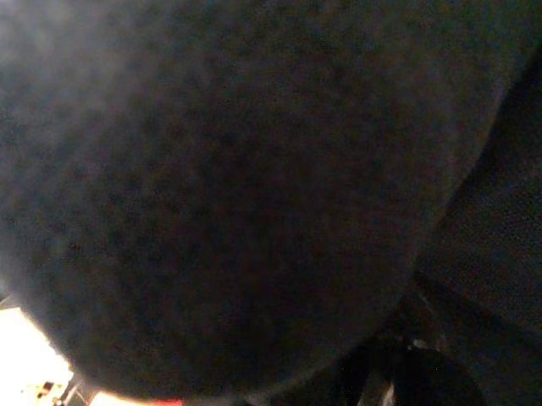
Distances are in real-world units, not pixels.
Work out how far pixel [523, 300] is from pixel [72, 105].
98 millimetres
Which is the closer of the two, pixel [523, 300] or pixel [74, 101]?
pixel [74, 101]
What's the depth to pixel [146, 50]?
50 millimetres
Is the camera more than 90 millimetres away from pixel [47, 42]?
nope
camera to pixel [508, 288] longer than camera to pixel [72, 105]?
yep
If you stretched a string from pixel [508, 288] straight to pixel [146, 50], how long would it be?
90 millimetres
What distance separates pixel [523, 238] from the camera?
67 millimetres
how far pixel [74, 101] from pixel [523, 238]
83 millimetres
